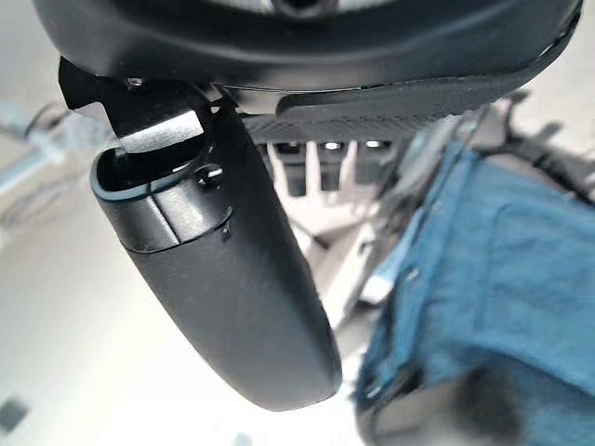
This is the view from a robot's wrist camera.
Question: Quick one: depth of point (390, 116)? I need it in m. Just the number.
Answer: 0.069

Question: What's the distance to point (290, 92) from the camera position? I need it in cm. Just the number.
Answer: 6.1

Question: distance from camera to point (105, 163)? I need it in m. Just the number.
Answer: 0.063

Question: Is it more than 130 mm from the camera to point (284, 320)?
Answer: No.

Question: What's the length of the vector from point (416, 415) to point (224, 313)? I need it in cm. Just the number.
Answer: 23.5

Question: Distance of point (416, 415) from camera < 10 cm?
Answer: No.

